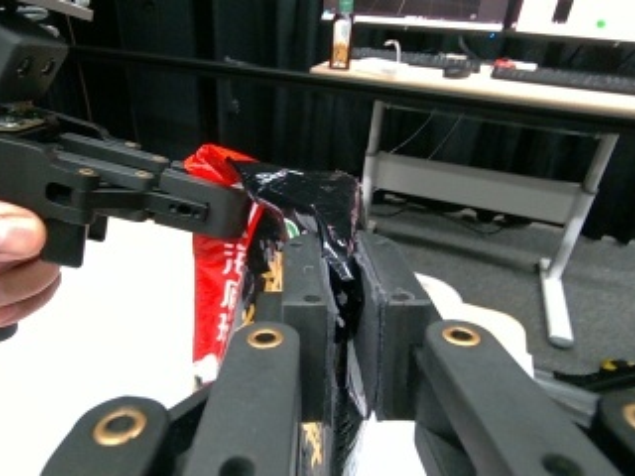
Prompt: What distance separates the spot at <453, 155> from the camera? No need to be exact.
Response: 194 centimetres

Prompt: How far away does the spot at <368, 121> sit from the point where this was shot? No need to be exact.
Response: 206 centimetres

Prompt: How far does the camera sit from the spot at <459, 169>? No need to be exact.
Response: 165 centimetres

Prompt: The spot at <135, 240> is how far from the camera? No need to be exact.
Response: 51 centimetres

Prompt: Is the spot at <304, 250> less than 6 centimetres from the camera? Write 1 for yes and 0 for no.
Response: 0

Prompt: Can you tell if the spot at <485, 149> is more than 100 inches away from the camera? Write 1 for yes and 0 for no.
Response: 0

